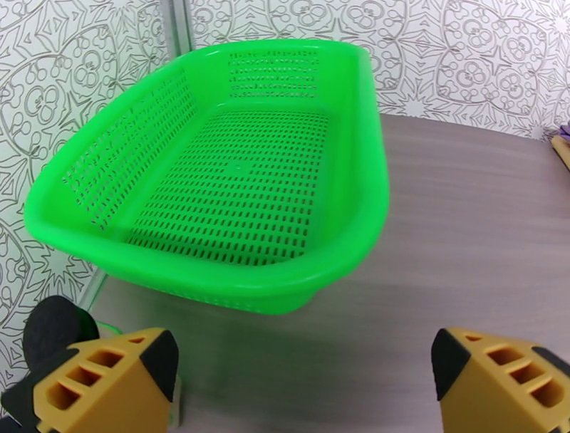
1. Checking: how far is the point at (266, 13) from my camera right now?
About 34.3 centimetres
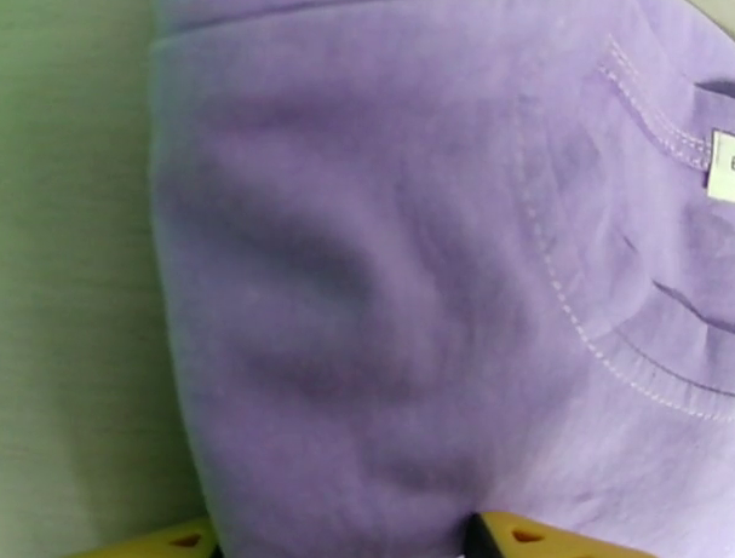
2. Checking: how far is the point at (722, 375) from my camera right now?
About 11.5 centimetres
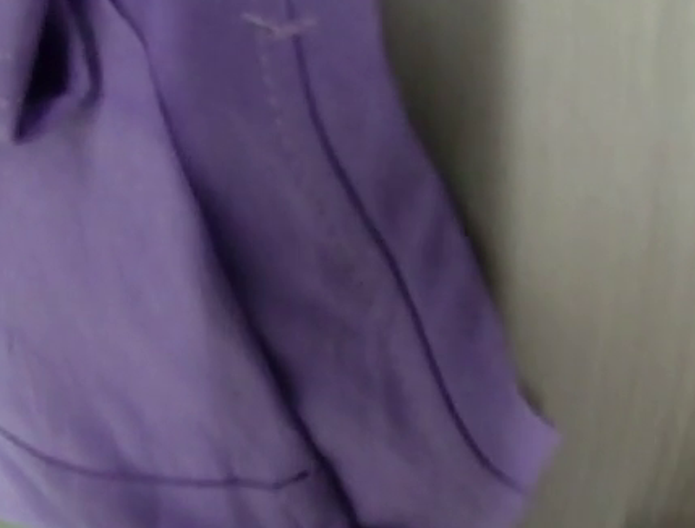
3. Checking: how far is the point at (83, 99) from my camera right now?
About 10.8 centimetres
